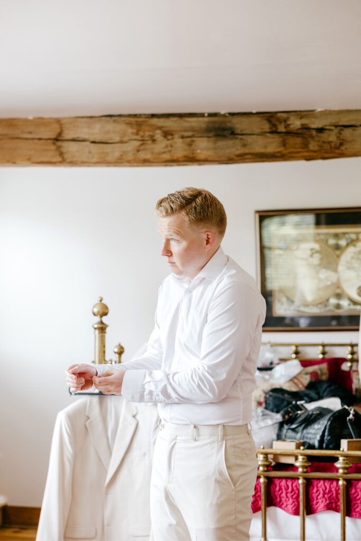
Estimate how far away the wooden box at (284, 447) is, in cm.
245.9
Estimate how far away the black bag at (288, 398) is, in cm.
295.9
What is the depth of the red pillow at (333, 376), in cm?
354.5
